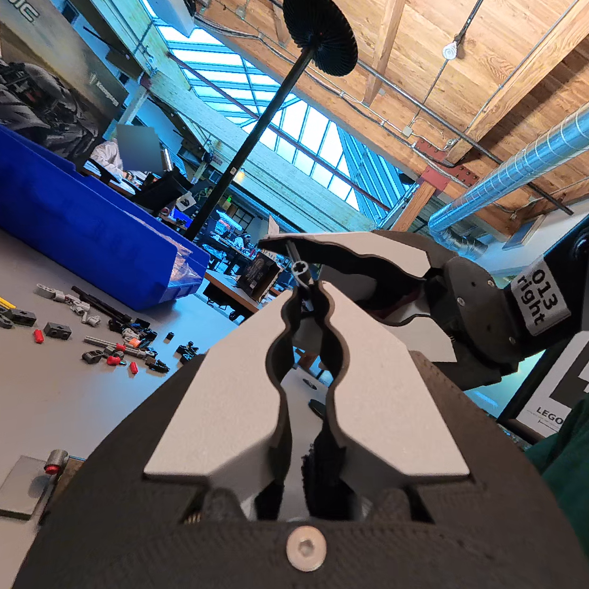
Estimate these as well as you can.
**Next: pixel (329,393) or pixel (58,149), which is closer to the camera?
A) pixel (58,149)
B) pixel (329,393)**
B

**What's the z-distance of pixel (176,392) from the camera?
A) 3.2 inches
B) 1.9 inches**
A

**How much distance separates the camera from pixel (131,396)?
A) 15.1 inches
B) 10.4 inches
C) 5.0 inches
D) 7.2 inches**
B

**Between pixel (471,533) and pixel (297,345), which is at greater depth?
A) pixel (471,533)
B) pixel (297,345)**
B

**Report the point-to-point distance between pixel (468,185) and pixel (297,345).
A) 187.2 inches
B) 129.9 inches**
A

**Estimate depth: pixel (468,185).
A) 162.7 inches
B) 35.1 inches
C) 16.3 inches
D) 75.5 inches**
A

